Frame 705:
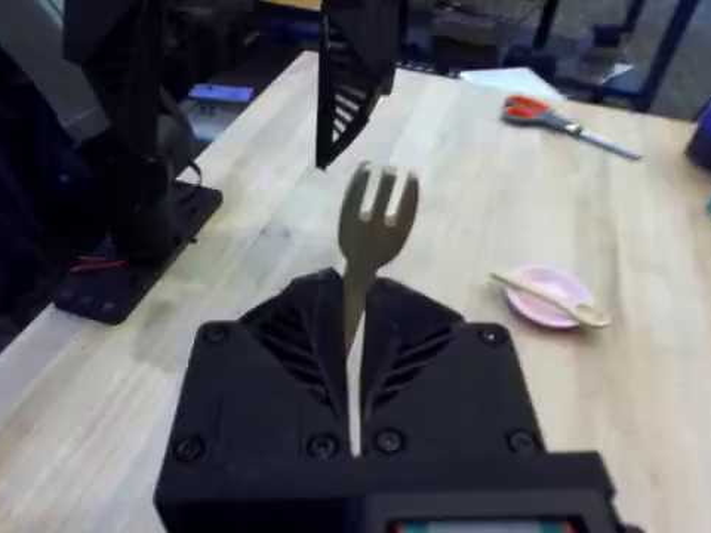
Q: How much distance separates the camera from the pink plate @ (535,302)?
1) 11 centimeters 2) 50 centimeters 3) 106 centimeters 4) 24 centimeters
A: 2)
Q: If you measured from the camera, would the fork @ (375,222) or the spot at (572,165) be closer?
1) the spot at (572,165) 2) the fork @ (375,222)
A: 2)
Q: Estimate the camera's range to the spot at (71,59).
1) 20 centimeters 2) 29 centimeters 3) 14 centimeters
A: 2)
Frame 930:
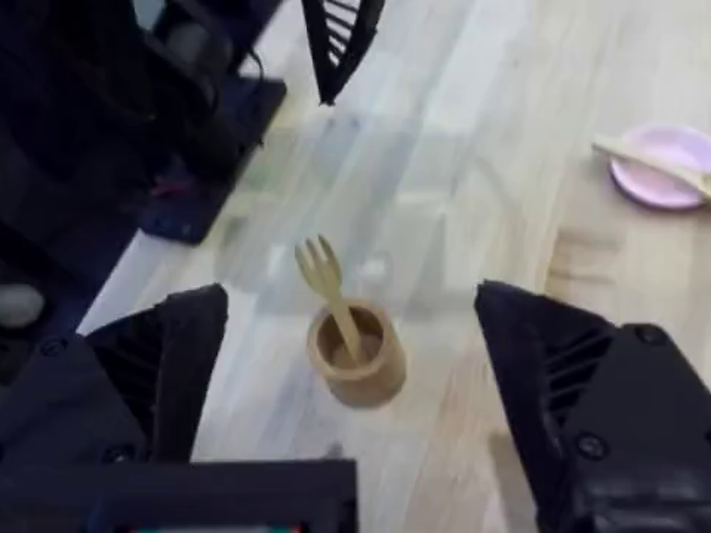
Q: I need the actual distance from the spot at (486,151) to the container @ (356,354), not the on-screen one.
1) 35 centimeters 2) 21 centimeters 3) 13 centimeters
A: 2)
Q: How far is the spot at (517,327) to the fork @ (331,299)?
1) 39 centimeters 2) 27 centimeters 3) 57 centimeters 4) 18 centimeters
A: 4)
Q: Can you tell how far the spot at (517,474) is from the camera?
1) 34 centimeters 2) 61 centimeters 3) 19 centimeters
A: 1)
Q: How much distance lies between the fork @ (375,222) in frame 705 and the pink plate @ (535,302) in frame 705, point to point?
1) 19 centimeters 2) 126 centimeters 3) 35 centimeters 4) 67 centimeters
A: 3)
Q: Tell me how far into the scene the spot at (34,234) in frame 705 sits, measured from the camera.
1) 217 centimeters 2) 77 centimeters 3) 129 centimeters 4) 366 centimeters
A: 3)
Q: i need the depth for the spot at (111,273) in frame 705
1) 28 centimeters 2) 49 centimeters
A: 2)
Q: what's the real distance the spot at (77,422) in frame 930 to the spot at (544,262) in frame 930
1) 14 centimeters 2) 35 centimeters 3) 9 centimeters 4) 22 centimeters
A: 2)
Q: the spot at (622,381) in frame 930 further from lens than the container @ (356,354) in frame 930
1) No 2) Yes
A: 1)
